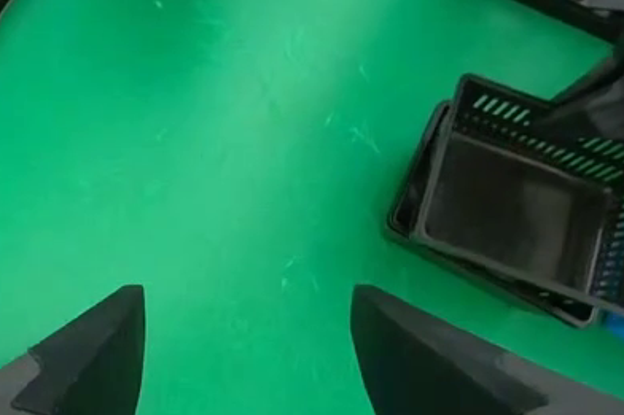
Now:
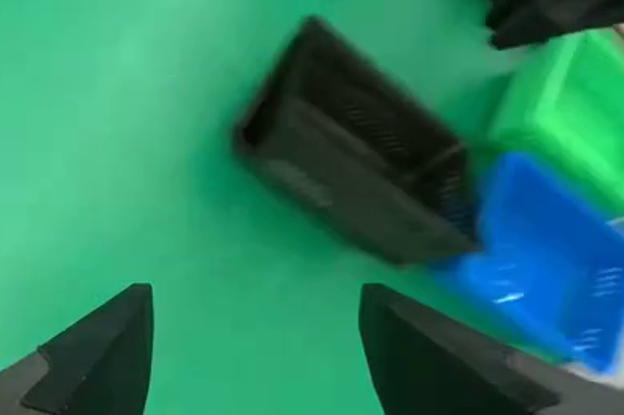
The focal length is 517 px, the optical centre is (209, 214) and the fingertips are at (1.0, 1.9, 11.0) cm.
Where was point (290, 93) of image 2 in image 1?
[438, 154]
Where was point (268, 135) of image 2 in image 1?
[418, 208]
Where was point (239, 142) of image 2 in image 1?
[391, 224]
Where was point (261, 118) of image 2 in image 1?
[411, 194]
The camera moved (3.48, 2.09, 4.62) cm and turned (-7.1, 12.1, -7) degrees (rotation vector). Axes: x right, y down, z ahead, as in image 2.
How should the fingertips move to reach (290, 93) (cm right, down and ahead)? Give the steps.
In image 1: (438, 154)
Lens distortion: small
Without the rotation = (438, 154) rotated by (7.1, -12.1, 7) degrees = (329, 115)
Disparity in x = 329 - 290 = 39 px
Pixels from centre = 329 - 209 = 120 px
Depth = (focal length × move right - pixels from centre × move ahead) / disparity = (517 × 3.48 - 120 × 4.62) / 39 = (1799.16 - 554.4) / 39 = 1244.76 / 39 = 31.9 cm
Right of the camera = (x - centre x) × depth / focal length = (290 - 209) × 31.9 / 517 = 5.0 cm
Down from the camera = (y - centre y) × depth / focal length = (93 - 214) × 31.9 / 517 = -7.5 cm
Offset = (right, down, depth) - fingertips = (5.0, -7.5, 31.9) - (1.0, 1.9, 11.0) = (4.0, -9.4, 20.9) cm
Between the fingers? no
